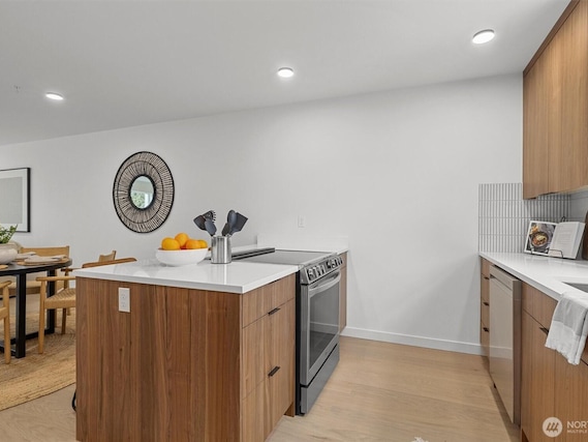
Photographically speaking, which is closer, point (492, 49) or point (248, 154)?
point (492, 49)

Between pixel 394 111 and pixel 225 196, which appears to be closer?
pixel 394 111

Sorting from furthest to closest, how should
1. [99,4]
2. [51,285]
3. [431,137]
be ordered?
[51,285], [431,137], [99,4]

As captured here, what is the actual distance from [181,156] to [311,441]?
332cm

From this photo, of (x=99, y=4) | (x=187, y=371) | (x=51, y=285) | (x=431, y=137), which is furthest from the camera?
(x=51, y=285)

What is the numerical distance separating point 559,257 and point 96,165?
5315mm

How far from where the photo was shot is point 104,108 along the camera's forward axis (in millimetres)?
3487

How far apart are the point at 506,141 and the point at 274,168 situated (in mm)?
2167

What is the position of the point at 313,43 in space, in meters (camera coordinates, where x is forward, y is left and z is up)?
(2.13, -0.14, 1.22)

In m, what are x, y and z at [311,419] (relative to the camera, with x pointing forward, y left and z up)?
(1.76, -0.10, -1.14)

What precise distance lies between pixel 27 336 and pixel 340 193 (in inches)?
127

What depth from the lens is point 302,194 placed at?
10.5 ft

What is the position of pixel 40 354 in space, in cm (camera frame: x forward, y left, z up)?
(264, 209, -110)

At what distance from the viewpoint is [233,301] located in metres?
1.27

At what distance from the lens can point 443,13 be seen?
178cm

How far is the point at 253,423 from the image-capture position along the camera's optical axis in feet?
4.48

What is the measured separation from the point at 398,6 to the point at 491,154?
59.2 inches

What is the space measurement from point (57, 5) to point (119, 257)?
319 cm

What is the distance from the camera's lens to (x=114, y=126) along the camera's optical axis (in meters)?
4.17

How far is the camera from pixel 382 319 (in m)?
2.88

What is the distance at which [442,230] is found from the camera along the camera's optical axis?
2685 mm

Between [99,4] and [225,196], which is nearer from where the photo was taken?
[99,4]

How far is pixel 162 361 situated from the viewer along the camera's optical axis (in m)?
1.40
